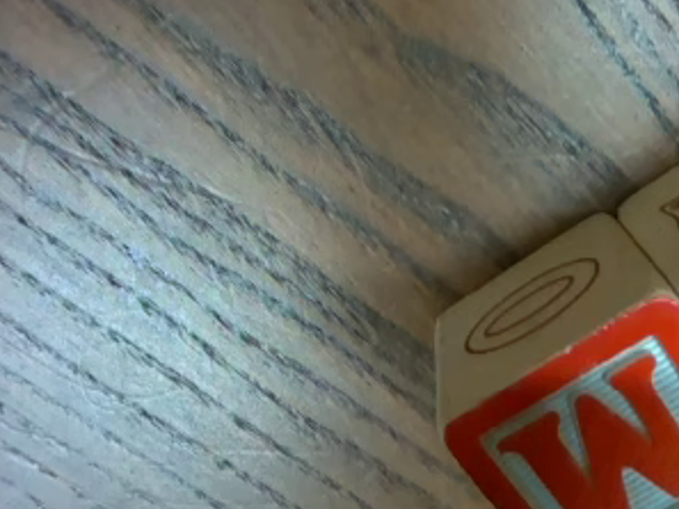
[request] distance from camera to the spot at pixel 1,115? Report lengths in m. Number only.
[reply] 0.106
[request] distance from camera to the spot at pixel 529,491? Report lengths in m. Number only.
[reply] 0.082
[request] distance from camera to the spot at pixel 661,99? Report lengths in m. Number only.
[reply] 0.094
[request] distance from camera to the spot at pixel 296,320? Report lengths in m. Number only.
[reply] 0.111
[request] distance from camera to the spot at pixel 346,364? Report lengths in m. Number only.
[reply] 0.113
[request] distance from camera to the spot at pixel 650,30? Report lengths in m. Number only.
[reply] 0.092
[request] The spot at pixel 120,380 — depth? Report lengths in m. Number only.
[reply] 0.118
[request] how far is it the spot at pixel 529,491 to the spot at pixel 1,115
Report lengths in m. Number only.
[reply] 0.083
